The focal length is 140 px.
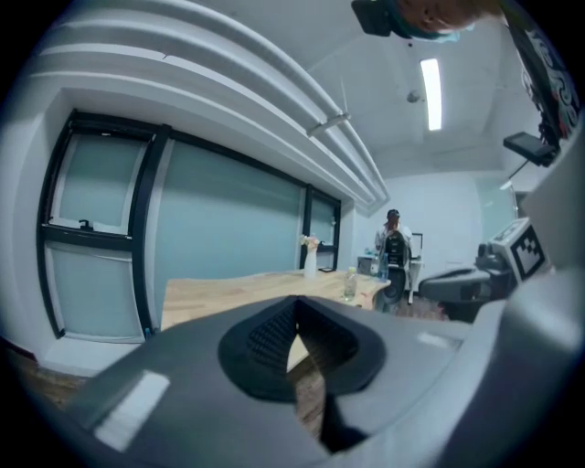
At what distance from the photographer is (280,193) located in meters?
1.738

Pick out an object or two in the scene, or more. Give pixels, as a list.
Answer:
- person (393, 222)

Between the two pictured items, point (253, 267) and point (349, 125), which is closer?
point (349, 125)

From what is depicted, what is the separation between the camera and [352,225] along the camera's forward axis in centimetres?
258.0

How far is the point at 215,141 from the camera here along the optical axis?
40.75 inches

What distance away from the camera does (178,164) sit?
912 millimetres

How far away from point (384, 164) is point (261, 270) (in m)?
3.963

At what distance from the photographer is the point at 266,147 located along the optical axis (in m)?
1.160

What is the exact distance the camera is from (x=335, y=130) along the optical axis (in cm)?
157.5

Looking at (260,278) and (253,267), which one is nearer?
(260,278)

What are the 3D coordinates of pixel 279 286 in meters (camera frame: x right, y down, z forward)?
(-0.101, 0.359, 0.843)

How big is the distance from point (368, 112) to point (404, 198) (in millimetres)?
2139

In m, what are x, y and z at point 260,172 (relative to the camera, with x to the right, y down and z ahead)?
(-0.407, -0.679, 1.508)

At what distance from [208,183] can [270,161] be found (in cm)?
68.8

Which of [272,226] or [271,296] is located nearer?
[271,296]

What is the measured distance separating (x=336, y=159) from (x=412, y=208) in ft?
8.081

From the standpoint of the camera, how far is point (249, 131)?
3.254ft

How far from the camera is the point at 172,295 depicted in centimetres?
47.6
